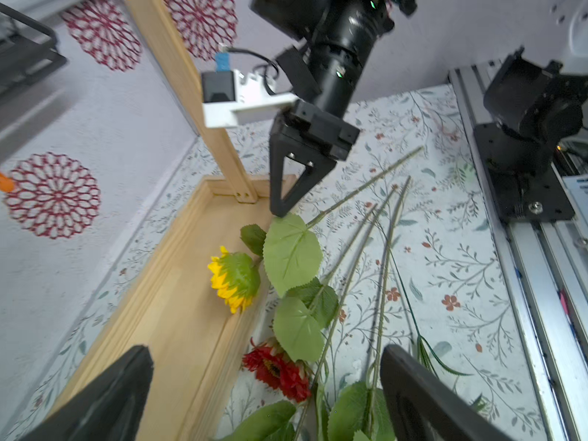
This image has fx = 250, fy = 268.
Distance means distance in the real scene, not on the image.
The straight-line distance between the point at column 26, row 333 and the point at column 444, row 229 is 758 millimetres.
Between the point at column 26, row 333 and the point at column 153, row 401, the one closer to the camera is the point at column 153, row 401.
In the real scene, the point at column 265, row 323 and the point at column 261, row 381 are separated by 70 millimetres, point to point.
